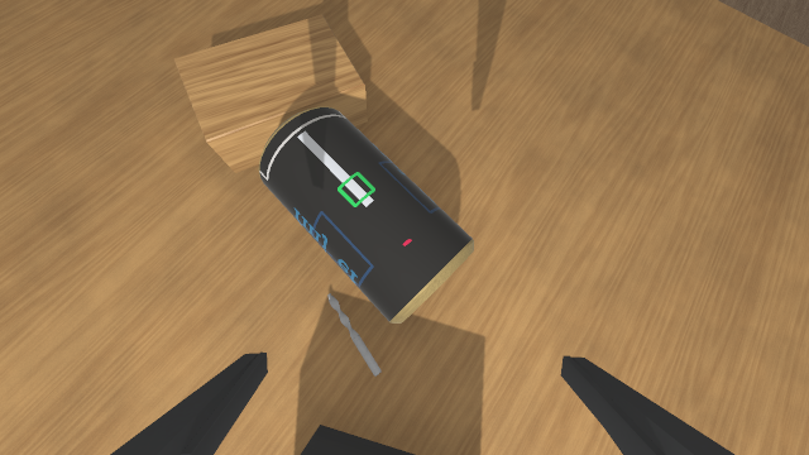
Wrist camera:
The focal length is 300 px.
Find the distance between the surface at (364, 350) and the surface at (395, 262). 74 millimetres
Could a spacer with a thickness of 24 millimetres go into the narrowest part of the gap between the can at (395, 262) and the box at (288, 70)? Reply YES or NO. NO
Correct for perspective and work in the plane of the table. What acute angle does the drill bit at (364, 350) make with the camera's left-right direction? 55°
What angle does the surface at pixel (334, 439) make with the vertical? 0°
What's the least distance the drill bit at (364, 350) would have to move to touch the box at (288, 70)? 111 millimetres
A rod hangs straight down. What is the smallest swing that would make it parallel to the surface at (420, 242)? 87°
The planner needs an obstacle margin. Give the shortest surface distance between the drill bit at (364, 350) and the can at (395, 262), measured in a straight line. 22 millimetres
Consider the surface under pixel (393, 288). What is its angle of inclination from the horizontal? 42°
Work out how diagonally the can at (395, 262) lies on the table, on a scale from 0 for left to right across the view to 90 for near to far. 46°
